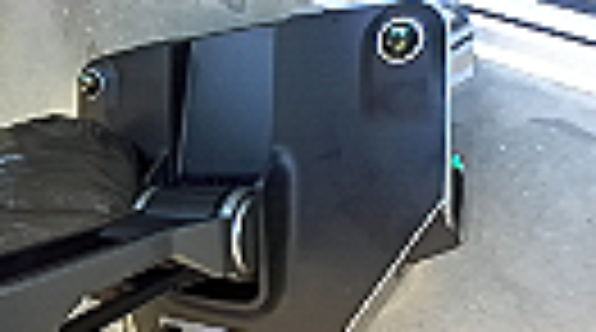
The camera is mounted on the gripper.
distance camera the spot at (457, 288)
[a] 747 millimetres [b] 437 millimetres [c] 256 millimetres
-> [a] 747 millimetres
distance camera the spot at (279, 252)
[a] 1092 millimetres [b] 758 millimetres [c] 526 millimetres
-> [c] 526 millimetres
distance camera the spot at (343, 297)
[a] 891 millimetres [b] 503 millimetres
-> [b] 503 millimetres
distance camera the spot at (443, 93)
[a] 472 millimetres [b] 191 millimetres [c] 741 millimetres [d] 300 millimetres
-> [a] 472 millimetres
